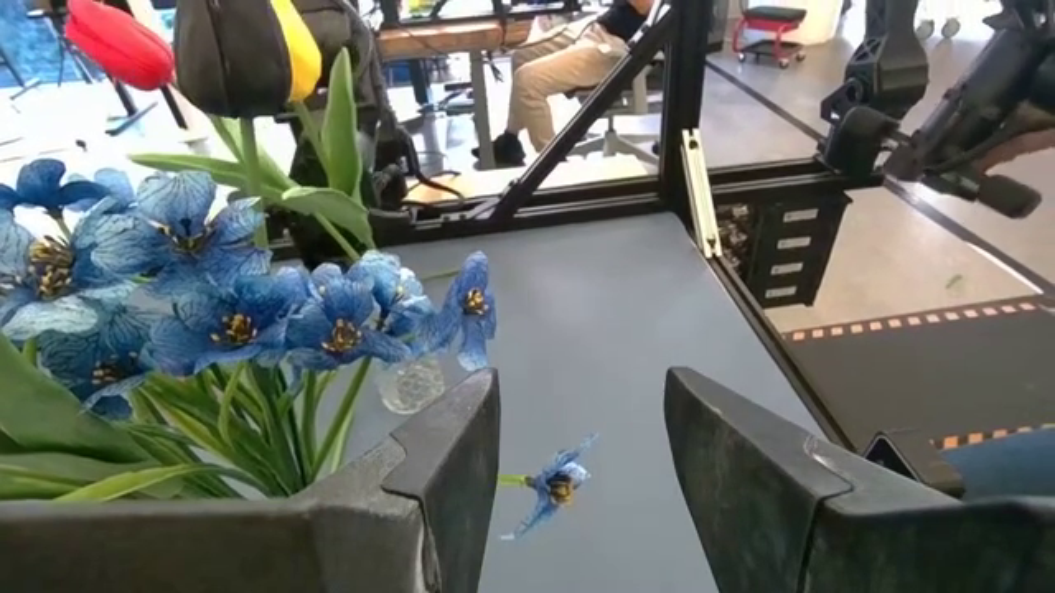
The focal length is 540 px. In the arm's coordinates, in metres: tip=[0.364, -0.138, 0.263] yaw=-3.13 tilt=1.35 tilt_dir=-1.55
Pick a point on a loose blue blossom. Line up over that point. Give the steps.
Loose blue blossom: at (561, 486)
Going straight down, the gripper lands at: (581, 490)
Error right in the picture ≈ -0.005 m
Error up in the picture ≈ 0.001 m
Picture right, in the arm's axes = (cos(yaw), sin(yaw)) = (cos(-3.13), sin(-3.13)) = (-1.000, -0.012)
Picture up, in the arm's axes = (-sin(yaw), cos(yaw)) = (0.012, -1.000)
Move = error right * picture right + error up * picture up = -0.005 * (-1.000, -0.012) + 0.001 * (0.012, -1.000) = (0.005, -0.001) m
Goal = tip + move = (0.364, -0.138) + (0.005, -0.001) = (0.369, -0.139) m
Distance to move = sqrt(0.005^2 + (-0.001)^2) = 0.005 m
Lined up to begin with (within 0.02 m)? 0.005 < 0.02, so yes
